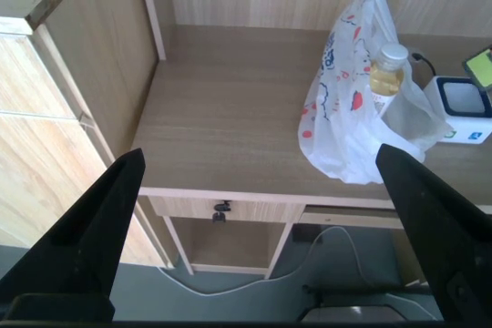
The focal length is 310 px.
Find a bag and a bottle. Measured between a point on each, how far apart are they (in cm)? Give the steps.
Bag: pixel (343, 130), depth ≈ 44.1 cm
Bottle: pixel (386, 76), depth ≈ 41.5 cm
Difference in the image plane ≈ 8.8 cm
Depth difference = 44.1 - 41.5 = 2.6 cm
Straight-line distance = √(difference in the image plane² + depth difference²) = √(8.8² + 2.6²) = 9.2 cm
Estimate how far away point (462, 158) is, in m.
0.511
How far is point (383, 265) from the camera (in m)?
1.091
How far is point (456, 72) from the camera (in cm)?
63.9
